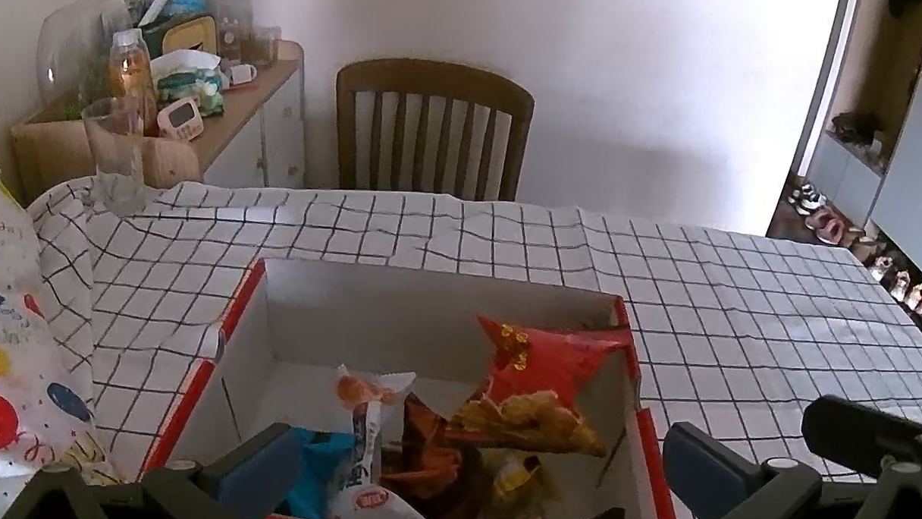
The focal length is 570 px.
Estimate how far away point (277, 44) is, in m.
1.114
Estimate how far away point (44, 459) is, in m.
0.274
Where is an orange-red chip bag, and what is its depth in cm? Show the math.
Position in the image: (524, 408)
Edge pixels: (529, 450), (547, 330)
Size in the image = √((547 - 529)² + (450 - 330)²) = 121 px
Physical size ≈ 7.7 cm
Distance from the camera = focal length × physical size / size in the image = 570 × 7.7 / 121 = 36.3 cm
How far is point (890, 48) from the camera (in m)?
2.378
